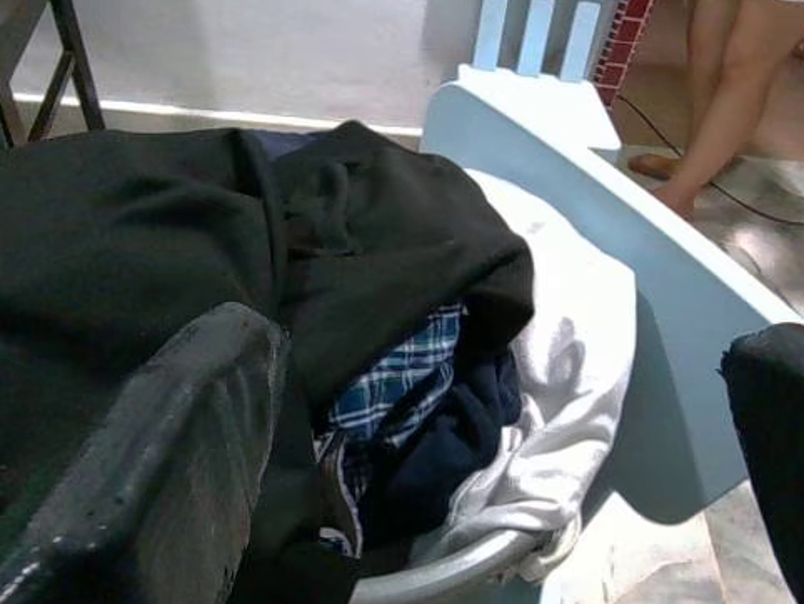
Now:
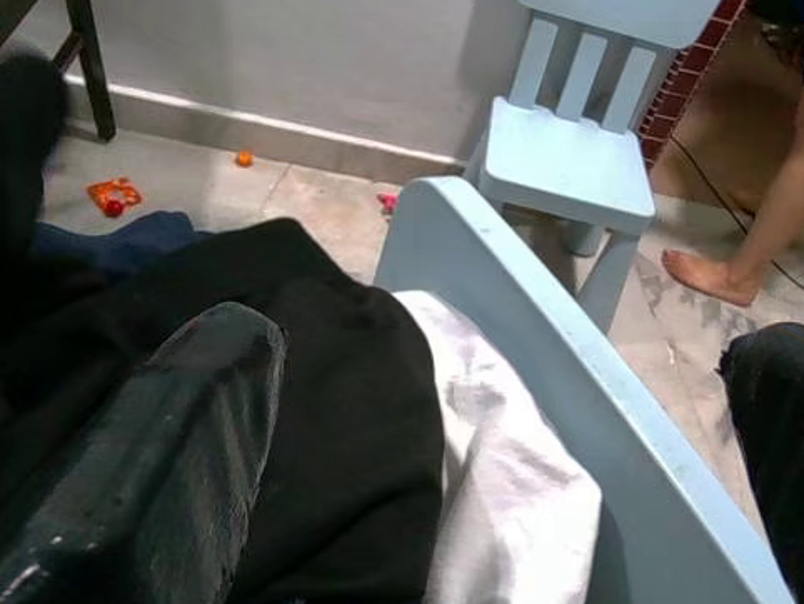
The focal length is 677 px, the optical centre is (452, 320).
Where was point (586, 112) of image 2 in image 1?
[544, 68]
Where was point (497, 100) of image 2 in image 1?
[462, 67]
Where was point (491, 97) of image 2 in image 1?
[455, 66]
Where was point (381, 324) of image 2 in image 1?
[448, 173]
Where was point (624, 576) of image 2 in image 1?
[659, 337]
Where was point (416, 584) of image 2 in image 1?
[523, 310]
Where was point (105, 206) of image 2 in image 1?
hidden
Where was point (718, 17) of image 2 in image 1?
out of view
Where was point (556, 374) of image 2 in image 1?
[583, 200]
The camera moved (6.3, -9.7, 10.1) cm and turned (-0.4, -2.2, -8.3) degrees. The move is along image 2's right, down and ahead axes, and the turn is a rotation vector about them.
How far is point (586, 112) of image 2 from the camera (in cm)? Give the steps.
In image 1: (544, 68)
Lens distortion: small
With the camera's turn undone = (544, 68) rotated by (0.4, 2.2, 8.3) degrees = (607, 79)
Parallax in y = 79 - 112 = -33 px
Pixels from centre = 79 - 320 = -241 px
Depth = (focal length * move down - pixels from centre * move ahead) / parallax = (677 * (-9.7) - (-241) * 10.1) / (-33) = (-6566.9 - (-2434.1)) / (-33) = -4132.8 / (-33) = 125.2 cm
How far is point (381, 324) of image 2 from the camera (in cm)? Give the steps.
In image 1: (448, 173)
Lens distortion: small
With the camera's turn undone = (448, 173) rotated by (0.4, 2.2, 8.3) degrees = (496, 171)
Parallax in y = 171 - 324 = -153 px
Pixels from centre = 171 - 320 = -149 px
Depth = (focal length * move down - pixels from centre * move ahead) / parallax = (677 * (-9.7) - (-149) * 10.1) / (-153) = (-6566.9 - (-1504.9)) / (-153) = -5062 / (-153) = 33.1 cm
